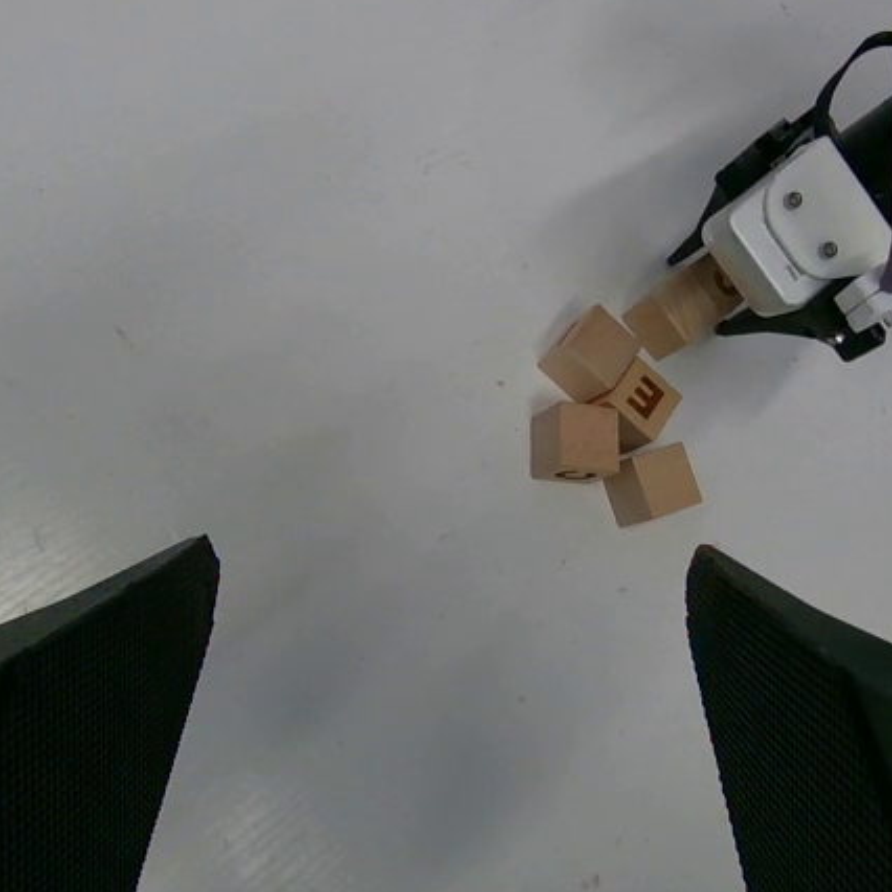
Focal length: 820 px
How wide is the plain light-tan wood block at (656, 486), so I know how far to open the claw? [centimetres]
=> Something like 3.9 centimetres.
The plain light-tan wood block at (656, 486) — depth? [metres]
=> It's roughly 0.369 metres from the lens.
